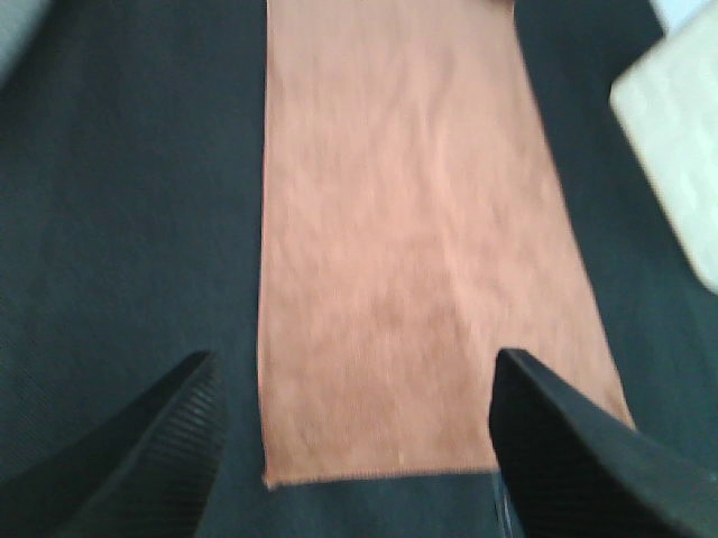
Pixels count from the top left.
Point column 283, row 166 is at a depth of 42.2 centimeters.
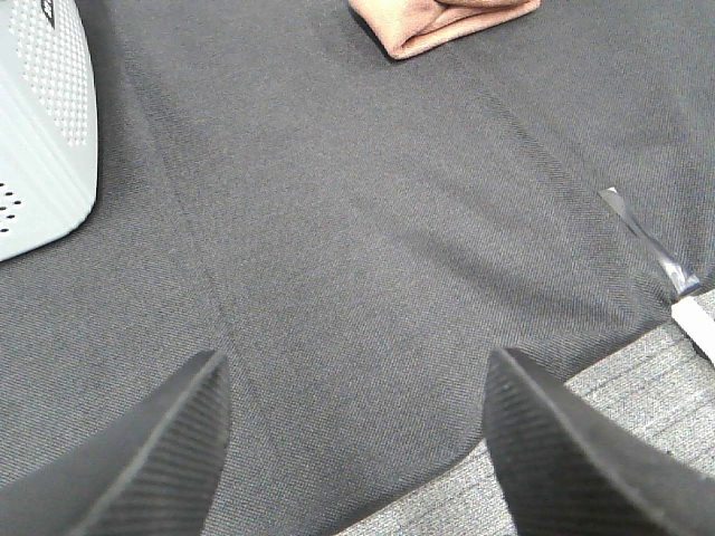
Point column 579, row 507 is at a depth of 7.7 centimeters.
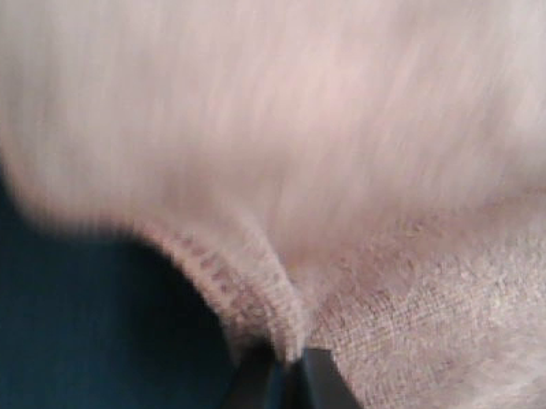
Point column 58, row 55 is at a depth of 16.2 centimeters.
